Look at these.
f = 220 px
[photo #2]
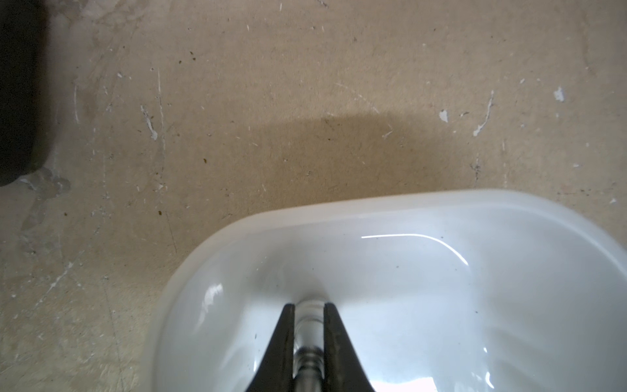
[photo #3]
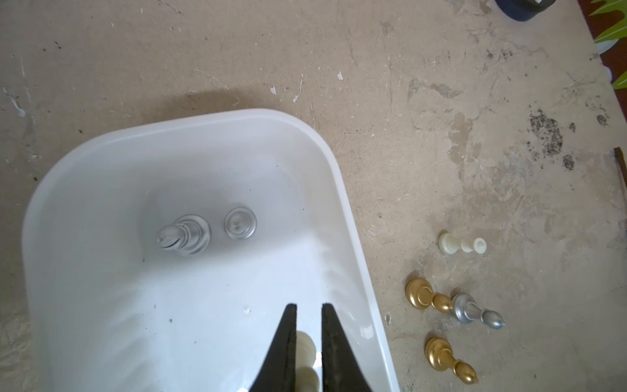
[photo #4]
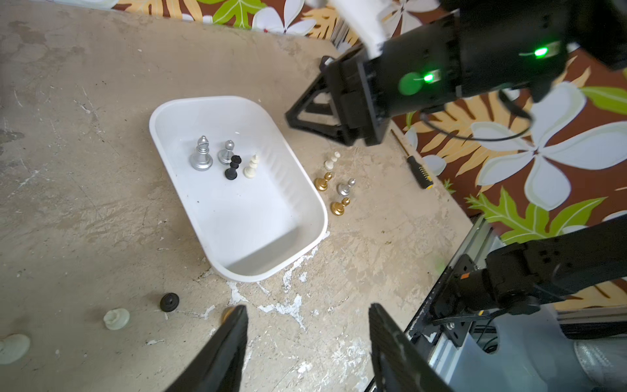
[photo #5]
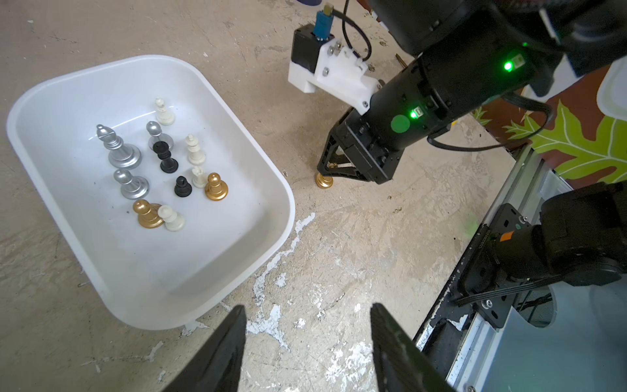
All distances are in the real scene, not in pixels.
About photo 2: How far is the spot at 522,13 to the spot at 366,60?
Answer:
roughly 106 millimeters
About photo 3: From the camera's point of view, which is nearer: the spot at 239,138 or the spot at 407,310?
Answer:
the spot at 239,138
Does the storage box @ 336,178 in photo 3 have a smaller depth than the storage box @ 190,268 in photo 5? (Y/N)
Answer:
Y
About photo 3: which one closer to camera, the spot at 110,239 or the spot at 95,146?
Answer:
the spot at 95,146
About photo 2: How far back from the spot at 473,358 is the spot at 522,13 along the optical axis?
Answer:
roughly 21 millimeters
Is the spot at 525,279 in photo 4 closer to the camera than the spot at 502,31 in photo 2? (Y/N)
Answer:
N
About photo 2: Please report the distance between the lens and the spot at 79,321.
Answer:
roughly 141 millimeters
